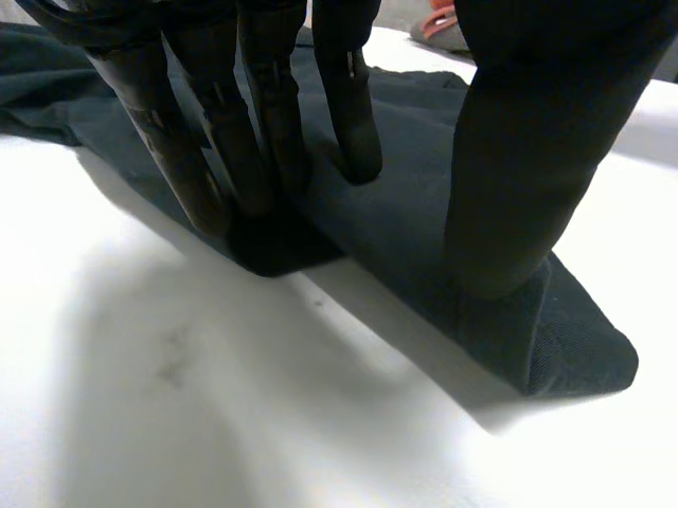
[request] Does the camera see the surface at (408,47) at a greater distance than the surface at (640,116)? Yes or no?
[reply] yes
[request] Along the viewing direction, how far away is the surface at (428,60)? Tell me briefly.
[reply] The surface at (428,60) has a depth from the camera of 55.9cm.
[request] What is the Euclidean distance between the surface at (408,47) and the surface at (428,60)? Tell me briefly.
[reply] A string stretched from the surface at (408,47) to the surface at (428,60) would measure 11.1cm.
